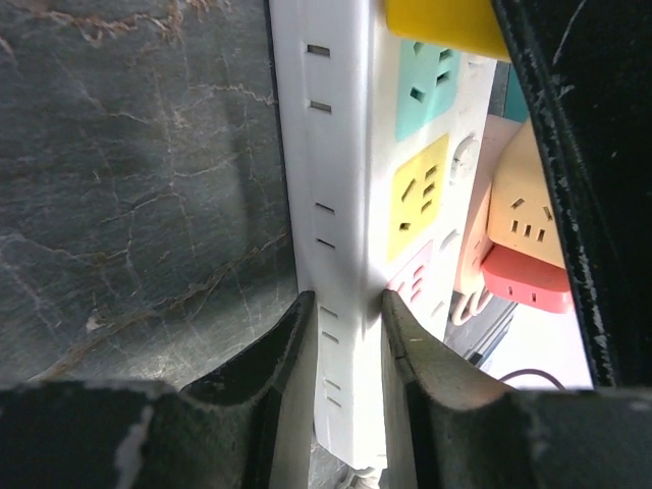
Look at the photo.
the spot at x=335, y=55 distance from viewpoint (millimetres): 95
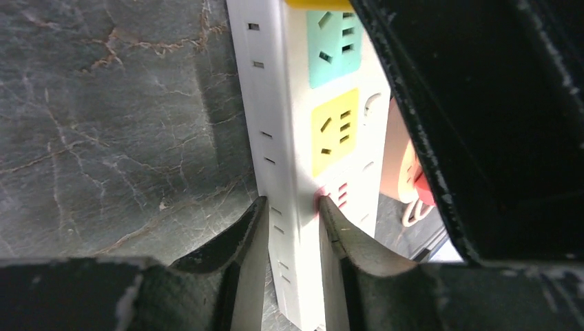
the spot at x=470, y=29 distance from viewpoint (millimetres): 51
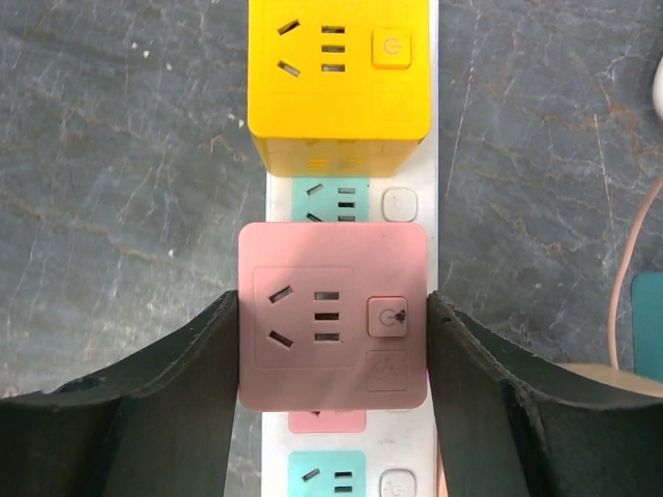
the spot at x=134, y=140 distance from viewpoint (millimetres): 229
